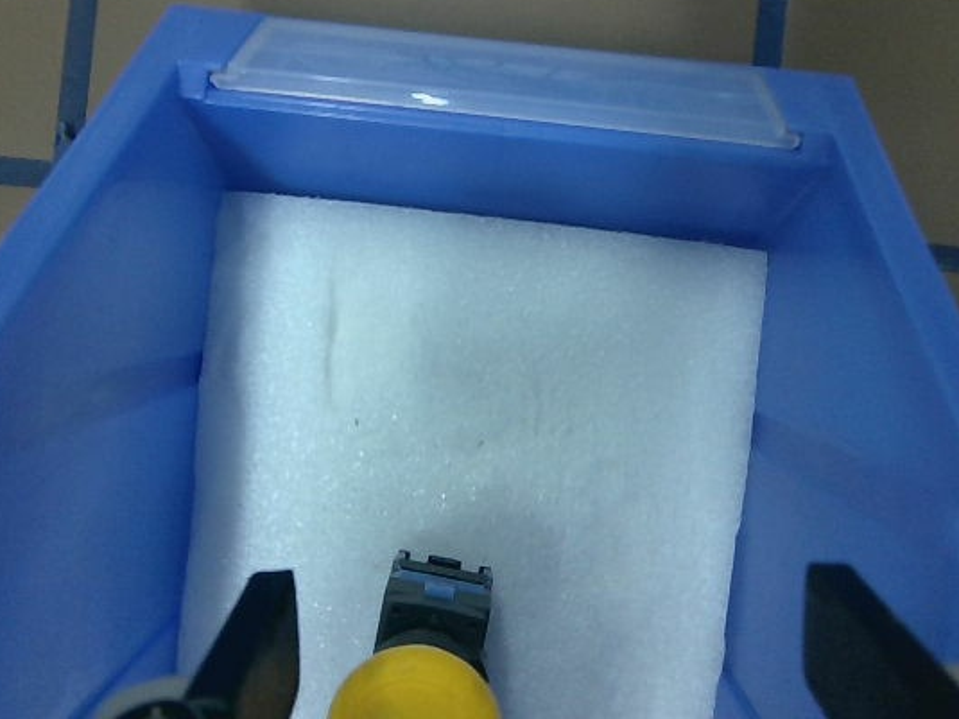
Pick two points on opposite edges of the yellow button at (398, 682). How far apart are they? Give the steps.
True span: about 3.1 cm
Opposite edges: (345, 682), (484, 682)
Apparent span = 484 - 345 = 139 px
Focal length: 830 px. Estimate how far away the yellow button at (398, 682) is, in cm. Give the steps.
Distance = focal length * true span / apparent span = 830 * 3.1 / 139 = 18.5 cm
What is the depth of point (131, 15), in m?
0.287
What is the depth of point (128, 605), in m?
0.223
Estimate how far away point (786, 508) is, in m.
0.227
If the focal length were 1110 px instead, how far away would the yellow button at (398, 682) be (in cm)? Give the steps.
Distance = focal length * true span / apparent span = 1110 * 3.1 / 139 = 24.8 cm
